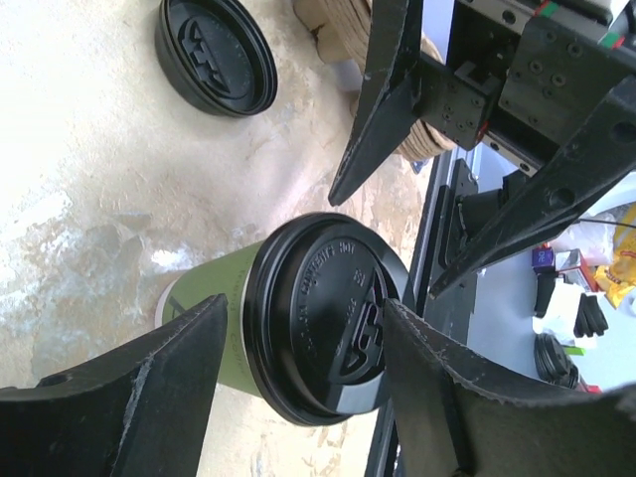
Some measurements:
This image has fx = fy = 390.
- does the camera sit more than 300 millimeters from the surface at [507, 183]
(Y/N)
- Y.
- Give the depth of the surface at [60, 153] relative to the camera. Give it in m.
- Roughly 0.195 meters from the viewpoint.
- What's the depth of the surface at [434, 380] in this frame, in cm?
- It's 8.2 centimeters away.
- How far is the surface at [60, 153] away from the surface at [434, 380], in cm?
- They're about 20.8 centimeters apart.
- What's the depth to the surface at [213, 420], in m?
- The camera is 0.236 meters from the surface at [213, 420].
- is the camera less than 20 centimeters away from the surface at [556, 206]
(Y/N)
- Y.
